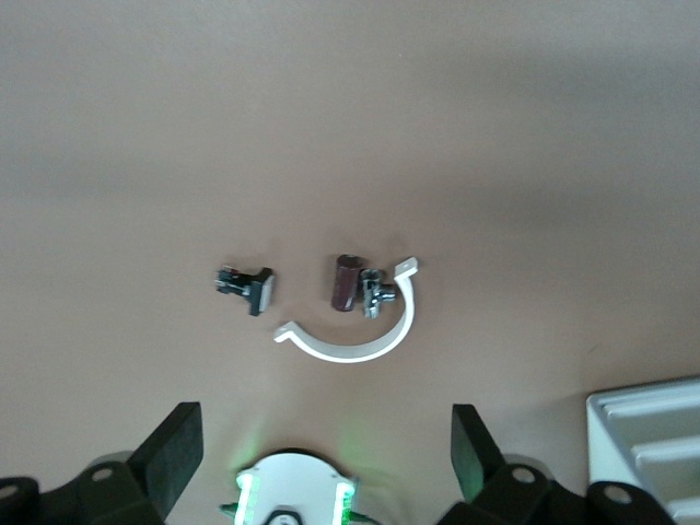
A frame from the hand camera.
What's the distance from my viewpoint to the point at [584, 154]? 41.6 cm
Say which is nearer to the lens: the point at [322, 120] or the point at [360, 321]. The point at [322, 120]
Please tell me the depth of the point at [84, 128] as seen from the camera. 42.6 cm
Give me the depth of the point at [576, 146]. 41.2 cm
